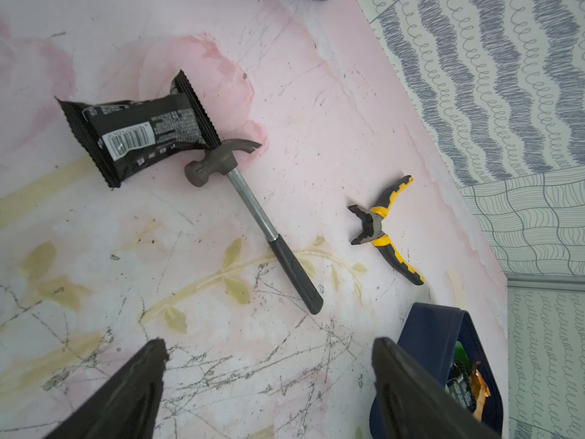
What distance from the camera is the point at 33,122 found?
120 mm

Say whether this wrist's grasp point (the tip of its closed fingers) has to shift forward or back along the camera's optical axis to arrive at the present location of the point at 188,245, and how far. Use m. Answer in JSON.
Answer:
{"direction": "forward", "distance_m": 0.075}

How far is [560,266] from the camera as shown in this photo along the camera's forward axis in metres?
0.717

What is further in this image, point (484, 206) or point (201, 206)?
point (484, 206)

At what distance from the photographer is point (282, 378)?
0.211 m

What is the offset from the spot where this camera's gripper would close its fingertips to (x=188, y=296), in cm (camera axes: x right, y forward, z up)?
(-6.4, 7.0, -0.2)

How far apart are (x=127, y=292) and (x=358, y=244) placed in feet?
0.746

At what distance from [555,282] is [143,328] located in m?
1.018

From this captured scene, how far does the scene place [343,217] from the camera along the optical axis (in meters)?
0.294

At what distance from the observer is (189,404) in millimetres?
159

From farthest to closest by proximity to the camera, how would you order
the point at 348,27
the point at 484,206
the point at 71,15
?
the point at 484,206 → the point at 348,27 → the point at 71,15

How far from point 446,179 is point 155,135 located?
567 millimetres

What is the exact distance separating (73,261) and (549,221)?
0.859m

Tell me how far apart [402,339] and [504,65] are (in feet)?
1.409

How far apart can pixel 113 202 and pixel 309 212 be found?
17.2cm

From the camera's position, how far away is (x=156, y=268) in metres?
0.155

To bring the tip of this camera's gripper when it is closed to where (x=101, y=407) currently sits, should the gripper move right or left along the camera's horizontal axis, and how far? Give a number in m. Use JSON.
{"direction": "left", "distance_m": 0.040}

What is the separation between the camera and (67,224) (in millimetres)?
126

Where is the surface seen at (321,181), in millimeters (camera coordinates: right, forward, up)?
(31, 277, 40)

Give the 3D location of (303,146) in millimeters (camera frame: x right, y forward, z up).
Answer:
(10, 263, 73)

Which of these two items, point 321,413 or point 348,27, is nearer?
point 321,413

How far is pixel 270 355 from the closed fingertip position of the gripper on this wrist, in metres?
0.125

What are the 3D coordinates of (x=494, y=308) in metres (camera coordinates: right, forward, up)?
(0.486, 0.652, -0.201)

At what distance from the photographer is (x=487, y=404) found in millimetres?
390

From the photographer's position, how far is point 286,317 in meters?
0.222

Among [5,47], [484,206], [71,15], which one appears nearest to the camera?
[5,47]

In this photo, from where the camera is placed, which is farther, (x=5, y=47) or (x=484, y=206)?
(x=484, y=206)
